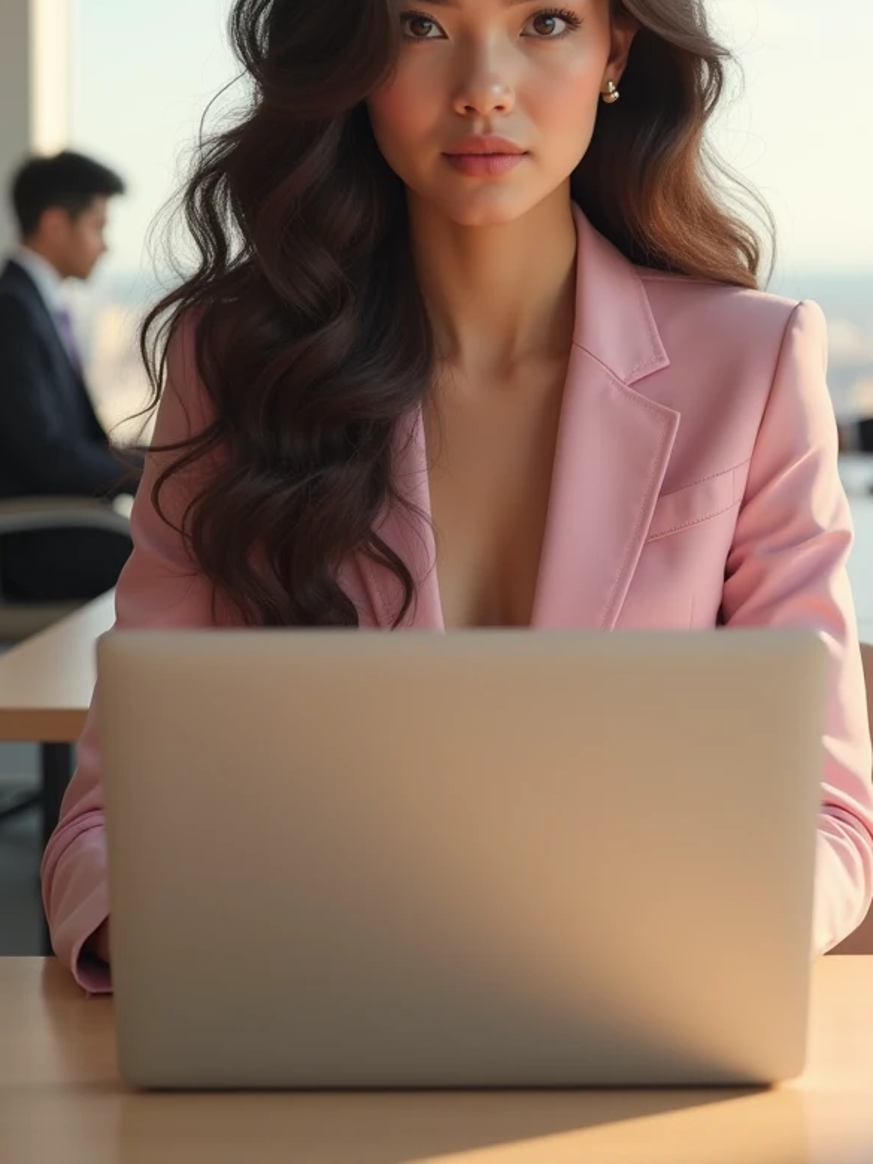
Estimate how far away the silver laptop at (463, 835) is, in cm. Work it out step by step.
Edge pixels: (106, 849), (816, 849)
Real size ≈ 32.2 cm
Size in the image = 816 - 106 = 710 px
Focal length ≈ 1960 px
Distance from the camera = focal length × real size / size in the image = 1960 × 32.2 / 710 = 88.9 cm
